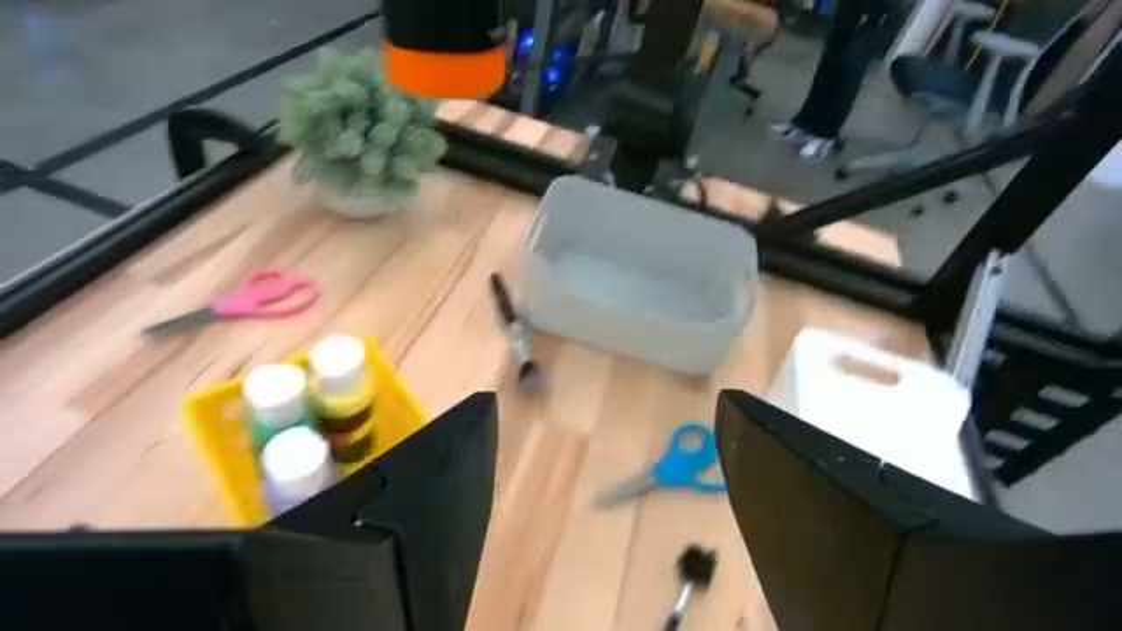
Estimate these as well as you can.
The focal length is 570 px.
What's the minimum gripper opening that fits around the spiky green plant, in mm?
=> 129
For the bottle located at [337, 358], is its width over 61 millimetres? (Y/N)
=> N.
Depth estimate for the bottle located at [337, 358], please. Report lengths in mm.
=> 304
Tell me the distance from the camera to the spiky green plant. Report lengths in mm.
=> 468
